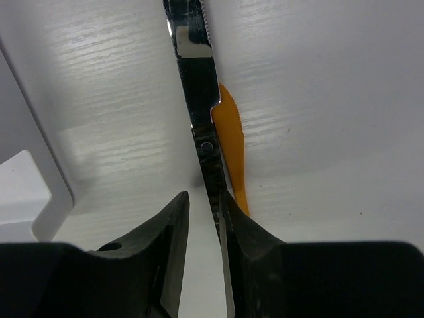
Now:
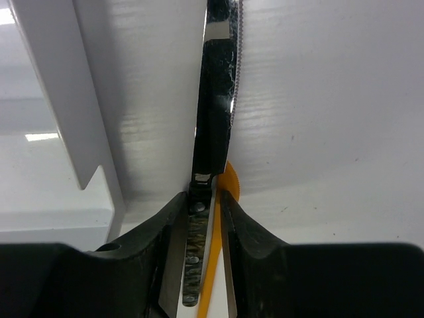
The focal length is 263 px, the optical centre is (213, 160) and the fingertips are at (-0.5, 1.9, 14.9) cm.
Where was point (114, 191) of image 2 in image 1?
[53, 179]
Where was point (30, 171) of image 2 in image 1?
out of view
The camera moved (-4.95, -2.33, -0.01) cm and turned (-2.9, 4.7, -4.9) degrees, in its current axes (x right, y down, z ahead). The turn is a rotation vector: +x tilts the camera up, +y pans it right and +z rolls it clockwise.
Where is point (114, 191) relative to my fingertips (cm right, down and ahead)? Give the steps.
In image 1: (53, 179)
Lens distortion: small
Corrected for the turn = (53, 179) rotated by (2.9, -4.7, 4.9) degrees = (21, 151)
Shift in x = 21 - 114 = -93 px
Pixels from centre = 21 - 213 = -192 px
Depth = (focal length * move right - pixels from centre * move ahead) / shift = (263 * (-4.95) - (-192) * (-0.01)) / (-93) = (-1301.85 - 1.92) / (-93) = -1303.77 / (-93) = 14.0 cm
Right of the camera = (x - centre x) * depth / focal length = (114 - 213) * 14.0 / 263 = -5.3 cm
Down from the camera = (y - centre y) * depth / focal length = (191 - 160) * 14.0 / 263 = 1.7 cm
From the fingertips = (right, down, depth) - fingertips = (-5.3, 1.7, 14.0) - (-0.5, 1.9, 14.9) = (-4.8, -0.2, -0.9) cm
Is that point where the fingertips would close? maybe
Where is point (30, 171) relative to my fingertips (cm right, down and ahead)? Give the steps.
In image 1: out of view, so can't triangulate
Depth ~ 13.1 cm
Right of the camera = (x - centre x) * depth / focal length = (30 - 213) * 13.1 / 263 = -9.1 cm
Down from the camera = (y - centre y) * depth / focal length = (171 - 160) * 13.1 / 263 = 0.5 cm
From the fingertips = (right, down, depth) - fingertips = (-9.1, 0.5, 13.1) - (-0.5, 1.9, 14.9) = (-8.6, -1.4, -1.8) cm
Is that point where the fingertips would close? no
